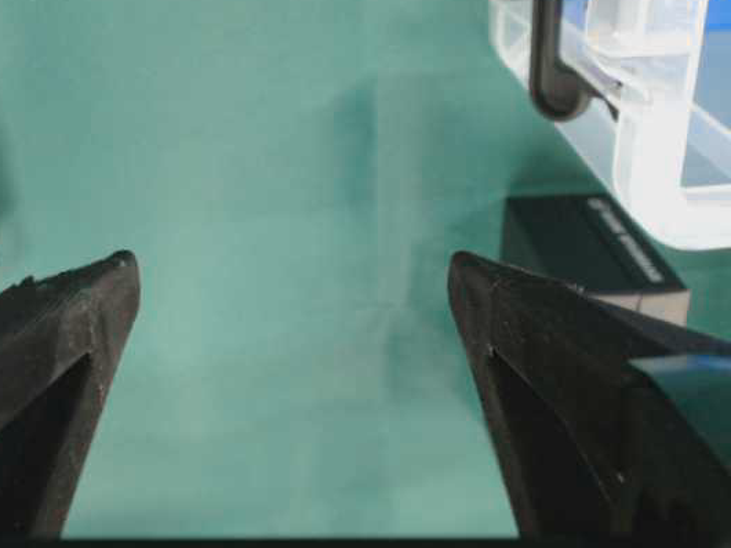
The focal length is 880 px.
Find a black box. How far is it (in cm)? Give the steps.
Location: (579, 240)
Edge pixels: (505, 208), (675, 275)
Span in the image = √((675 - 505)² + (275 - 208)²) = 183 px
Actual span ≈ 8.4 cm
Distance = focal length · actual span / span in the image = 880 · 8.4 / 183 = 40.4 cm
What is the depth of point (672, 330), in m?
0.115
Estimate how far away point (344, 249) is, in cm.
42.7
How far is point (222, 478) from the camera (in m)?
0.495
